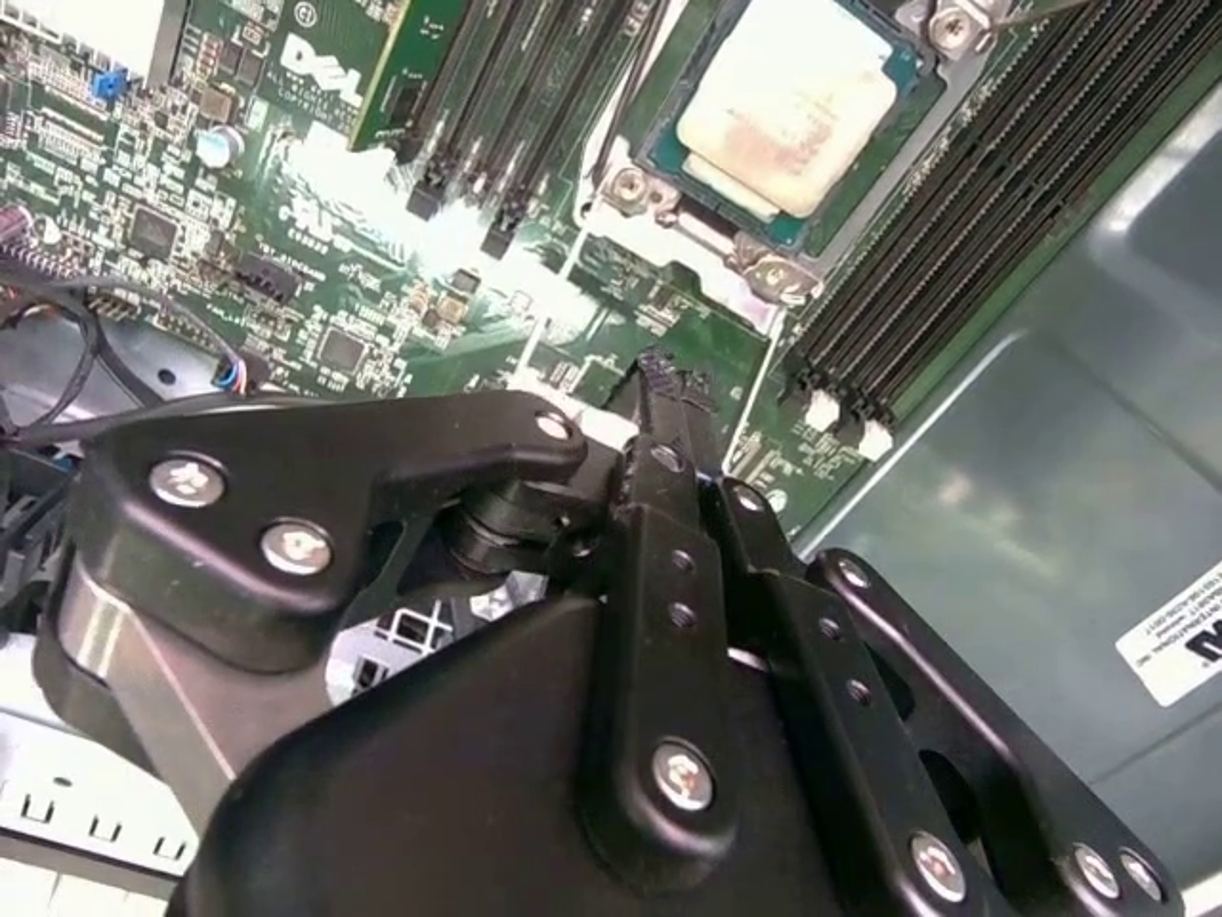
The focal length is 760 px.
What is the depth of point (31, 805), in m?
0.216
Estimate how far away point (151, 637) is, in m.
0.065
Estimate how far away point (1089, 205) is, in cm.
20.2
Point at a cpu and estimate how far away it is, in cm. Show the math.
Pixel: (781, 106)
Opposite edges: (720, 49), (862, 146)
Size in the image = sqrt((862 - 720)^2 + (146 - 49)^2) = 172 px
Actual size ≈ 4.3 cm
Distance = focal length * actual size / size in the image = 760 * 4.3 / 172 = 19.0 cm
